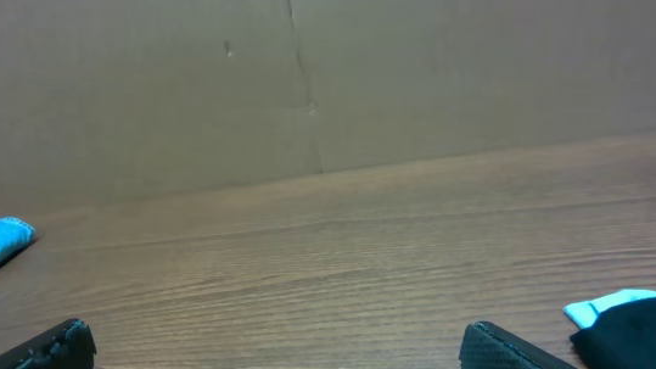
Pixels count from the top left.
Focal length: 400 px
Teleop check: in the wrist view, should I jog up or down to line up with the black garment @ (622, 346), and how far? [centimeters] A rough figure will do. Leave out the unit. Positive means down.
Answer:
+11
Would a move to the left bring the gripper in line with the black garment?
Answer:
No
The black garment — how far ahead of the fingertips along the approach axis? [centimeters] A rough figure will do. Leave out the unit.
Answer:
11
